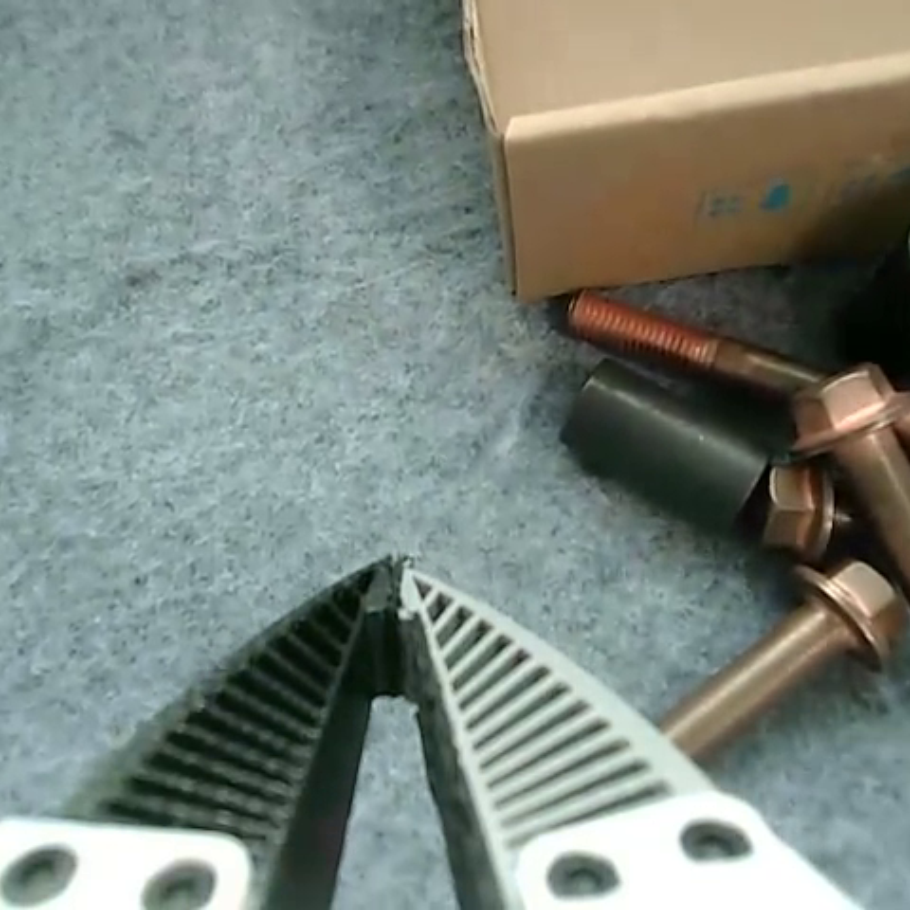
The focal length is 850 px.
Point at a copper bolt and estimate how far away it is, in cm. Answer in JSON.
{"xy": [850, 615], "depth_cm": 13.3}
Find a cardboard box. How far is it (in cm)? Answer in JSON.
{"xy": [672, 137], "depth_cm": 12.9}
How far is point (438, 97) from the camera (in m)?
0.194
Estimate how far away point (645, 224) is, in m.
0.151
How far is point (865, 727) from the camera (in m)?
0.144
